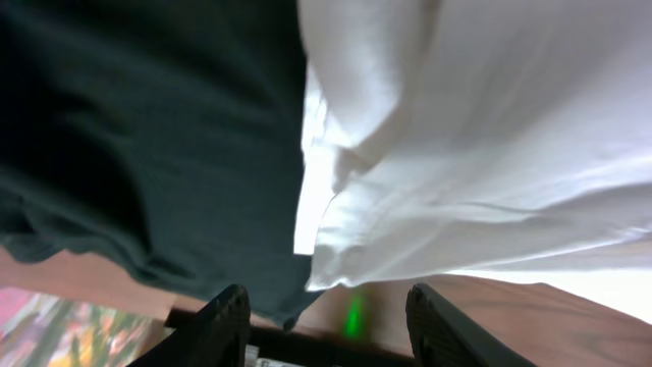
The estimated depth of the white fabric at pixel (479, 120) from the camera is 12.3 cm.
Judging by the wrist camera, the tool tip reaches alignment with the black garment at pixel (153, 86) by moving up.
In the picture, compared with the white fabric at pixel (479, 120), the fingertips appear lower.
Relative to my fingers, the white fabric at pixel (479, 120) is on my right.
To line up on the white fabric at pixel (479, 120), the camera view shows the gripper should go up.
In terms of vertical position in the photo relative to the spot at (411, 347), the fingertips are further up.
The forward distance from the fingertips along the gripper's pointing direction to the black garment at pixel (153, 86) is 6.1 cm.
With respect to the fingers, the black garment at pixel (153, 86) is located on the left.
